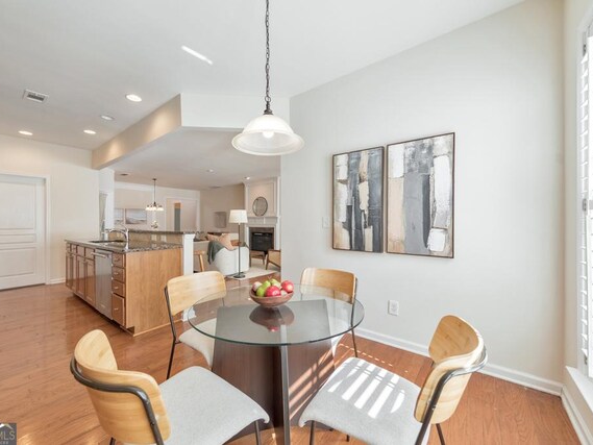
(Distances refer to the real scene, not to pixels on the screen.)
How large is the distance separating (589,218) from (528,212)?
39 centimetres

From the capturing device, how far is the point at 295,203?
3.15m

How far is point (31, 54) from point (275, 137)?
240cm

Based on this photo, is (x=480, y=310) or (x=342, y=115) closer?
(x=480, y=310)

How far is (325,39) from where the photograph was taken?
2204mm

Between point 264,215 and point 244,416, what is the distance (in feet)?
24.0

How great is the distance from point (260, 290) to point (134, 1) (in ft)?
6.89

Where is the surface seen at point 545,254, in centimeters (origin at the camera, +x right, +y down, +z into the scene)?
(167, 22, 187)

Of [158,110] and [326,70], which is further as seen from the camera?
[158,110]

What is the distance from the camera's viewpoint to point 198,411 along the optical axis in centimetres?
103

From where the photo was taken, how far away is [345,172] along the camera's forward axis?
8.92 feet

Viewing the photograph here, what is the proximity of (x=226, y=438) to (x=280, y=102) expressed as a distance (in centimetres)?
313

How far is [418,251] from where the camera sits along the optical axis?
2319mm

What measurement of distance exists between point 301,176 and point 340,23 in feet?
4.80

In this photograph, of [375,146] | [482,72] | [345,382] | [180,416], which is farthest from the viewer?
[375,146]

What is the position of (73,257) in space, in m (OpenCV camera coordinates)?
(-3.45, 0.54, 3.91)

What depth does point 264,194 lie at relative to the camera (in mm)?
8183

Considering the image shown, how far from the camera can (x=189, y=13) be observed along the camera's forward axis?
1858 mm

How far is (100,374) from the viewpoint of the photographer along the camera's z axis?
2.30 ft

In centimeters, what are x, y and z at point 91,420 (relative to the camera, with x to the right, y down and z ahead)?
(-124, 119, 153)

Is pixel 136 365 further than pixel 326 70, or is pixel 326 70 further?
pixel 326 70

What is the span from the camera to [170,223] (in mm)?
9784

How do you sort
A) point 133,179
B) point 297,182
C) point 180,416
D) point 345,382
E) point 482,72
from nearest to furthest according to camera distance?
point 180,416 → point 345,382 → point 482,72 → point 297,182 → point 133,179
